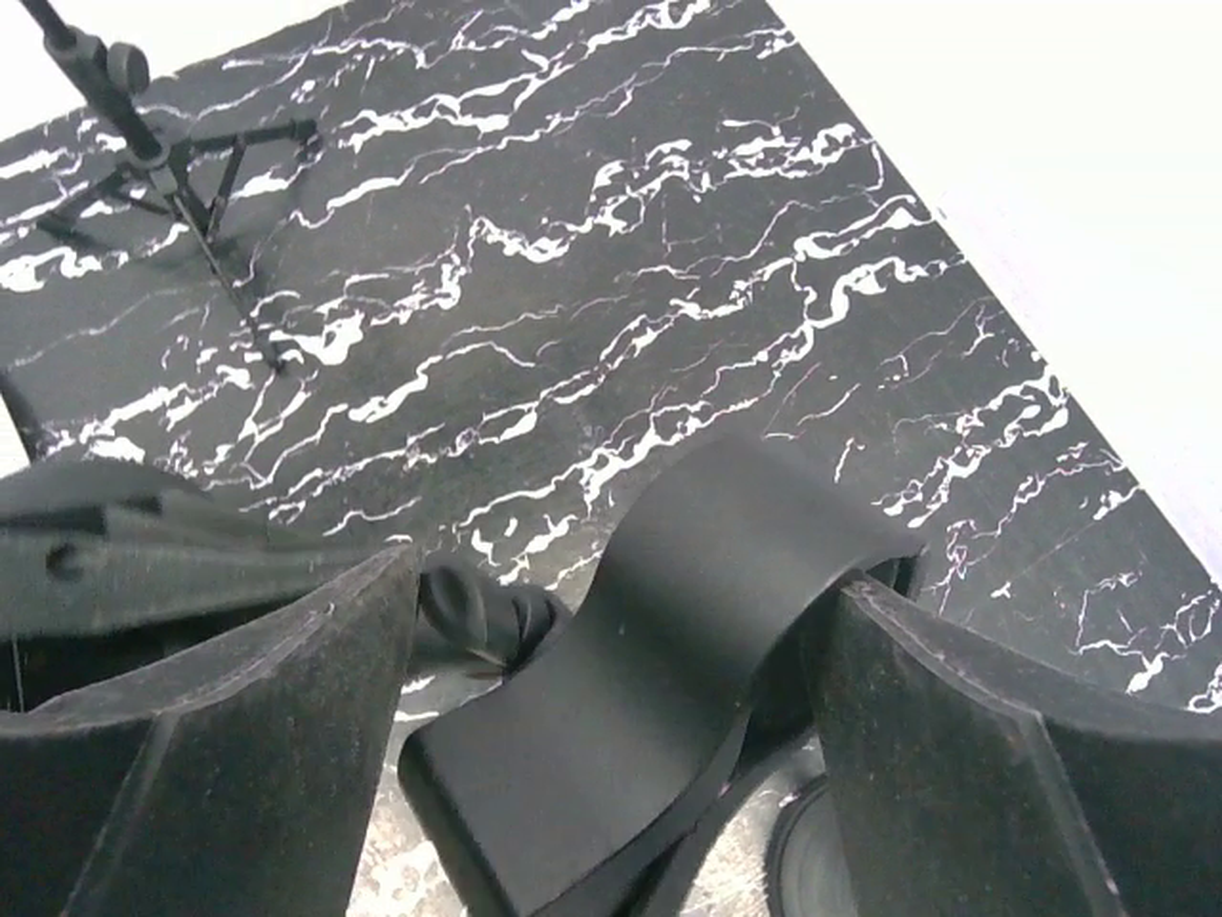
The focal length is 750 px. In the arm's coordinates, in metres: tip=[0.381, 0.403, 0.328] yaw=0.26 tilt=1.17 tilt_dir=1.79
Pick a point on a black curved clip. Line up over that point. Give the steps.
Black curved clip: at (650, 652)
Where the gripper would land: (604, 565)
Offset right in the image ≈ 0.008 m
Offset up in the image ≈ -0.018 m
Image right, in the arm's axes = (cos(yaw), sin(yaw)) = (cos(0.26), sin(0.26)) = (0.966, 0.257)
Image up, in the arm's axes = (-sin(yaw), cos(yaw)) = (-0.257, 0.966)
Move = offset right × image right + offset up × image up = 0.008 × (0.966, 0.257) + (-0.018) × (-0.257, 0.966) = (0.012, -0.015) m
Target = tip + move = (0.381, 0.403) + (0.012, -0.015) = (0.393, 0.388) m
Distance to move = √(0.012² + (-0.015)²) = 0.019 m
Lined up to begin with (within 0.02 m)? 0.019 < 0.02, so yes
